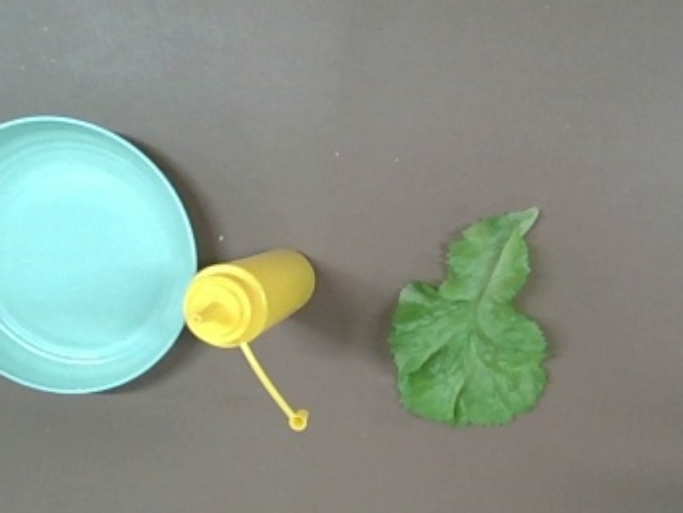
Find the depth of pixel (634,66).
1) 0.83 m
2) 0.21 m
3) 0.52 m
4) 0.33 m
3

Camera distance of pixel (664,325)?
1) 0.54 m
2) 1.17 m
1

How far off is pixel (415,106) from whoever took this picture?
1) 0.36 m
2) 0.24 m
3) 0.55 m
3

Could you tell me how far apart pixel (417,390) and pixel (664,325) really are?
1) 0.10 m
2) 0.19 m
3) 0.05 m
4) 0.02 m
2

